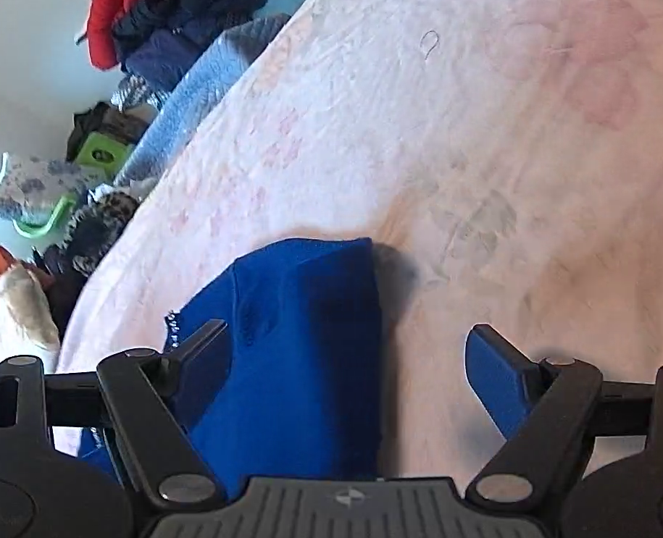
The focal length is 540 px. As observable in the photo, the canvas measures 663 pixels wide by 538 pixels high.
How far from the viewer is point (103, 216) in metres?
0.76

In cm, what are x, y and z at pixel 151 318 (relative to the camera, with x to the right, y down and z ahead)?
(-15.9, 4.7, 45.9)

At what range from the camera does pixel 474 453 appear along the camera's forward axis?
0.529 ft

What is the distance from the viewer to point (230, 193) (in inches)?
16.73

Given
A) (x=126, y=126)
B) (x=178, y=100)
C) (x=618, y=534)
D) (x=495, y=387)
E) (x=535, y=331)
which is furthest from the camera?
(x=126, y=126)

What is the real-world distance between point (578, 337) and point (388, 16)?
0.839ft

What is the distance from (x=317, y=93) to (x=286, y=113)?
42 mm

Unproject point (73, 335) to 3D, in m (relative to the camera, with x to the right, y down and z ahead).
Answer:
(-0.351, 0.098, 0.676)

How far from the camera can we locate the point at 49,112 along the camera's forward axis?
2461 millimetres

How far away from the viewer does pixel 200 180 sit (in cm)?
50.7

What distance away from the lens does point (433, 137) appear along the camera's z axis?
237mm

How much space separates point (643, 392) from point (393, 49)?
0.870 feet

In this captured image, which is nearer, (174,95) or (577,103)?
(577,103)

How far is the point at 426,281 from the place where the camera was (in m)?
0.21

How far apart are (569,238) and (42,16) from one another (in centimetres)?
257.0

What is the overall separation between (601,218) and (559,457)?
10.9cm

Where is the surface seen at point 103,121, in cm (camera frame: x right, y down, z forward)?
(-110.6, -68.5, 236.4)

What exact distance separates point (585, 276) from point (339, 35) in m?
0.30

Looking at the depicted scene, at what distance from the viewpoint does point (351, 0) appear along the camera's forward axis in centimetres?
38.7

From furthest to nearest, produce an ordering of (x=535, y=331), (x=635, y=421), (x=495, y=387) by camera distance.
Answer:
(x=535, y=331) → (x=495, y=387) → (x=635, y=421)

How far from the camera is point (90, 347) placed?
0.60 metres

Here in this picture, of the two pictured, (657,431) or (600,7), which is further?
(600,7)

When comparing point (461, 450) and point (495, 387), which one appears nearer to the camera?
point (495, 387)
